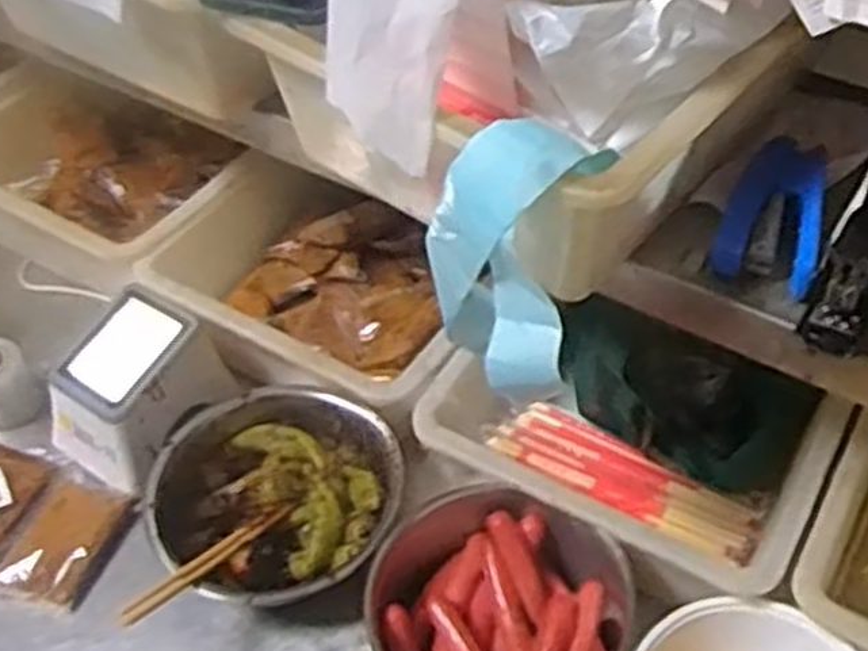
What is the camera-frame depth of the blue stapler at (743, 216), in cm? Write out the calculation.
Opposite edges: (775, 137), (733, 279)
True size across the line of sight: about 8.8 cm
Size in the image = sqrt((775 - 733)^2 + (279 - 137)^2) = 148 px
Focal length: about 1030 px
Depth = focal length * true size / size in the image = 1030 * 8.8 / 148 = 61.2 cm
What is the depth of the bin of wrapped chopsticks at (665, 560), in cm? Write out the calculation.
Opposite edges: (413, 422), (830, 475)
True size across the line of sight: about 32.5 cm
Size in the image = sqrt((830 - 413)^2 + (475 - 422)^2) = 420 px
Depth = focal length * true size / size in the image = 1030 * 32.5 / 420 = 79.7 cm
